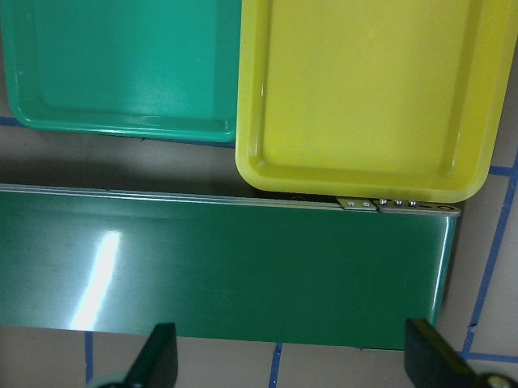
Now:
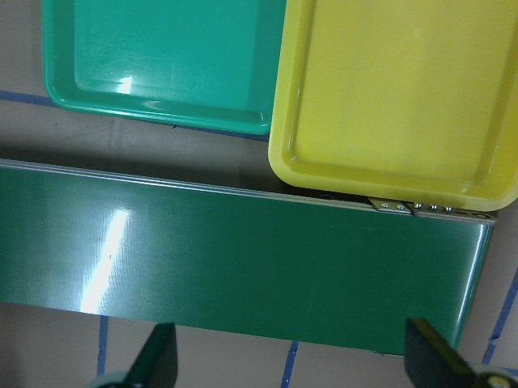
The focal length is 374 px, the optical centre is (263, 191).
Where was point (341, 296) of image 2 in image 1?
[316, 295]
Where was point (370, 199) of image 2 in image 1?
[337, 198]
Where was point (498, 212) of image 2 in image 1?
[463, 203]
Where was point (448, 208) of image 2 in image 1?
[413, 203]
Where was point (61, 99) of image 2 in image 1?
[27, 119]
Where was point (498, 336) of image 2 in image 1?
[476, 323]
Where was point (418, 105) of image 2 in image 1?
[379, 104]
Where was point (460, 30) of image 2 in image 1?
[413, 28]
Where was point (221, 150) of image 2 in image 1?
[191, 160]
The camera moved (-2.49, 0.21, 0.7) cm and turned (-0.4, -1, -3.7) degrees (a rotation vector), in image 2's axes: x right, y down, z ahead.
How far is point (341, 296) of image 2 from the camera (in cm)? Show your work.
In image 1: (316, 295)
Lens distortion: small
Corrected for the turn = (316, 295) rotated by (0.4, 1, 3.7) degrees = (316, 296)
Disparity in x = 316 − 341 = -25 px
Pixels from centre = 316 − 263 = 53 px
Depth = (focal length × move right − pixels from centre × move ahead) ÷ disparity = (374 × (-2.49) − 53 × 0.7) ÷ (-25) = (-931.26 − 37.1) ÷ (-25) = -968.36 ÷ (-25) = 38.7 cm
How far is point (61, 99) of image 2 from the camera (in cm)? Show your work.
In image 1: (27, 119)
Lens distortion: small
Corrected for the turn = (27, 119) rotated by (0.4, 1, 3.7) degrees = (41, 102)
Disparity in x = 41 − 61 = -20 px
Pixels from centre = 41 − 263 = -222 px
Depth = (focal length × move right − pixels from centre × move ahead) ÷ disparity = (374 × (-2.49) − (-222) × 0.7) ÷ (-20) = (-931.26 − (-155.4)) ÷ (-20) = -775.86 ÷ (-20) = 38.8 cm
